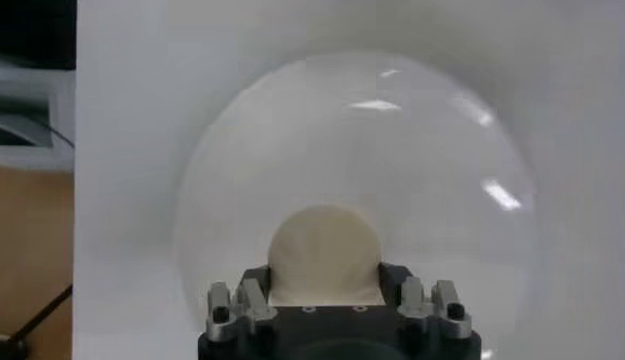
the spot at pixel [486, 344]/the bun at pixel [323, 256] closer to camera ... The bun at pixel [323, 256].
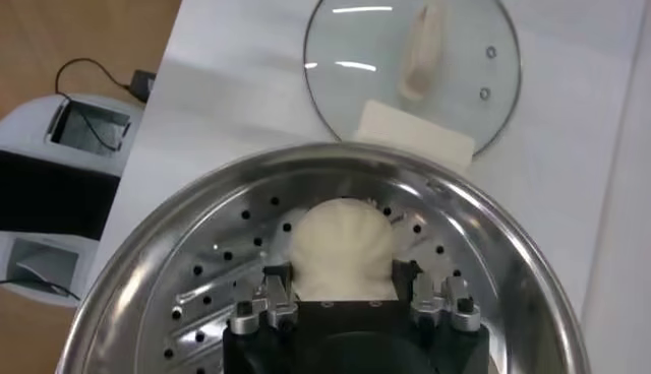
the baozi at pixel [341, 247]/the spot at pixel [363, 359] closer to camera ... The spot at pixel [363, 359].
